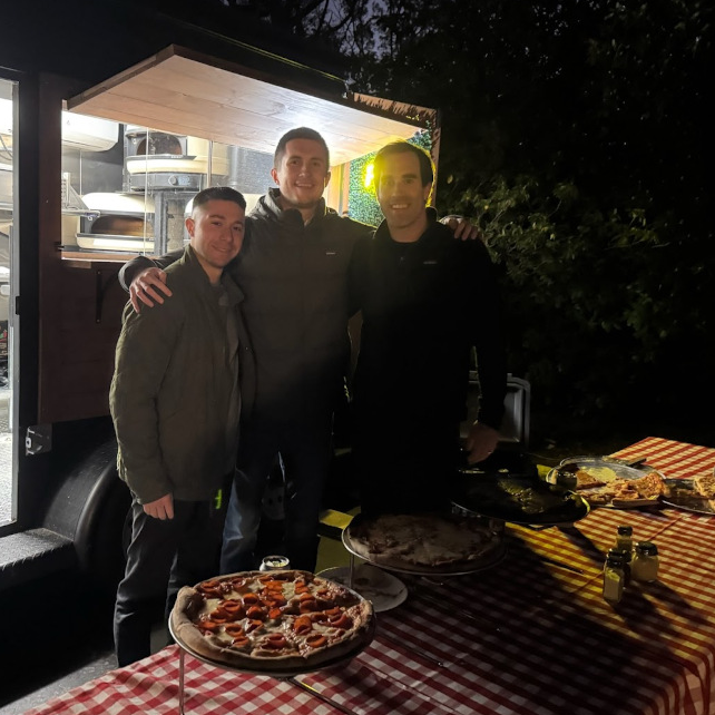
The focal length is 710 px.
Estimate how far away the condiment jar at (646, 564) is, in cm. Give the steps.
Edge pixels: (645, 541), (645, 582)
Physical size ≈ 12.8 cm
Size in the image = 582 - 541 = 41 px
Depth = focal length × physical size / size in the image = 710 × 12.8 / 41 = 221.7 cm
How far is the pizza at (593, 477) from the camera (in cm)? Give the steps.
Edge pixels: (576, 478), (615, 476)
Physical size ≈ 18.1 cm
Size in the image = √((615 - 576)² + (478 - 476)²) = 39 px
Depth = focal length × physical size / size in the image = 710 × 18.1 / 39 = 329.5 cm
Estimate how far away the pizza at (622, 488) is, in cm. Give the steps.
Edge pixels: (583, 497), (665, 485)
Physical size ≈ 36.3 cm
Size in the image = √((665 - 583)² + (497 - 485)²) = 83 px
Depth = focal length × physical size / size in the image = 710 × 36.3 / 83 = 310.5 cm
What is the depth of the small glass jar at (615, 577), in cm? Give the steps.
Edge pixels: (615, 550), (613, 604)
Physical size ≈ 15.8 cm
Size in the image = √((615 - 613)² + (604 - 550)²) = 54 px
Depth = focal length × physical size / size in the image = 710 × 15.8 / 54 = 207.7 cm
